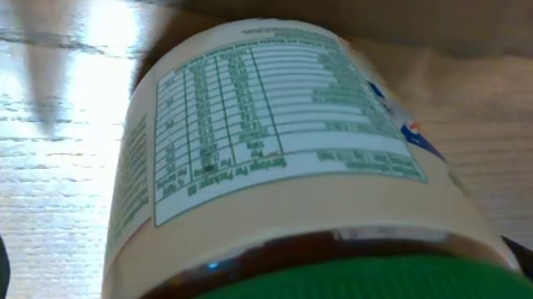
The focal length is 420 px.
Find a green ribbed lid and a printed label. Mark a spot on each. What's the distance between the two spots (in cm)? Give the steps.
Green ribbed lid: at (411, 295), depth ≈ 4.5 cm
Printed label: at (272, 115), depth ≈ 6.6 cm
Offset in the image plane ≈ 2.2 cm
Depth offset = 6.6 - 4.5 = 2.1 cm
Straight-line distance = √(offset in the image plane² + depth offset²) = √(2.2² + 2.1²) = 3.0 cm
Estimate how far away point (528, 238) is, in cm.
16.0
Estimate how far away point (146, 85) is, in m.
0.092
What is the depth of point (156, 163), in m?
0.069
